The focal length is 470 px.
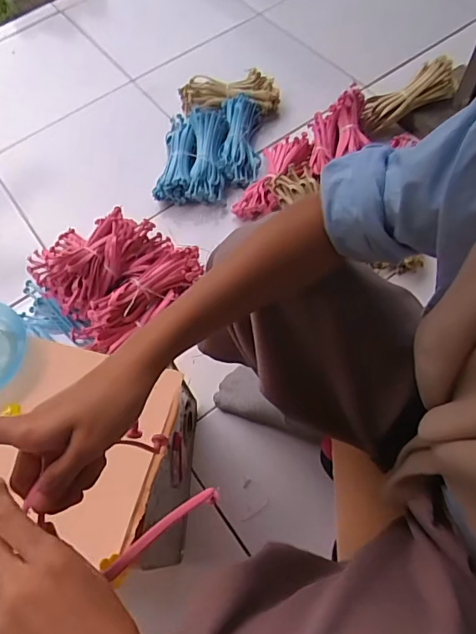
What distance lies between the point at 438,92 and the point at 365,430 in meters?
0.731

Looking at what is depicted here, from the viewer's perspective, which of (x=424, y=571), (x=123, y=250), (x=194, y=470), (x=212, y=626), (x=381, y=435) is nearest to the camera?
(x=212, y=626)

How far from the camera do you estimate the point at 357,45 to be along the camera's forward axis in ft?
4.125

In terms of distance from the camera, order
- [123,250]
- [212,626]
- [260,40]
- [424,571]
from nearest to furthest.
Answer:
[212,626] → [424,571] → [123,250] → [260,40]

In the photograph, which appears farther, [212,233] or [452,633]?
[212,233]

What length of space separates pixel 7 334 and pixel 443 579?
515 millimetres

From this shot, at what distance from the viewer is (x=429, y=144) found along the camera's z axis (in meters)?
0.291

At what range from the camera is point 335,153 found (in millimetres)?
884

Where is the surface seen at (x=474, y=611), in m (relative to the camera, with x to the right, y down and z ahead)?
(0.186, 0.231, 0.365)

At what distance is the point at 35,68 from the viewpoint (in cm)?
121.9

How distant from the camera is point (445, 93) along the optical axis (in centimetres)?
89.6

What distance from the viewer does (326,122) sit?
0.918 metres

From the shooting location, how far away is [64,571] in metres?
0.253

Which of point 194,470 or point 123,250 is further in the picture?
point 123,250

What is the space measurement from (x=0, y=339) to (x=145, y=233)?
13.33 inches

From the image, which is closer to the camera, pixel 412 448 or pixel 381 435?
pixel 412 448

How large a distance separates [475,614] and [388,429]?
0.551ft

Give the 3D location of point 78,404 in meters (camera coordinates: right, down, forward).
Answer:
(-0.097, 0.053, 0.284)

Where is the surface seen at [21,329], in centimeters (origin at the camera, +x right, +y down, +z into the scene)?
(-25.8, 1.5, 55.3)

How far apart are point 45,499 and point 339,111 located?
0.817 metres

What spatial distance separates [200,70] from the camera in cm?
117.8

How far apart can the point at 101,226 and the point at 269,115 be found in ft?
1.461

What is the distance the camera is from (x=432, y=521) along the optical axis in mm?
420
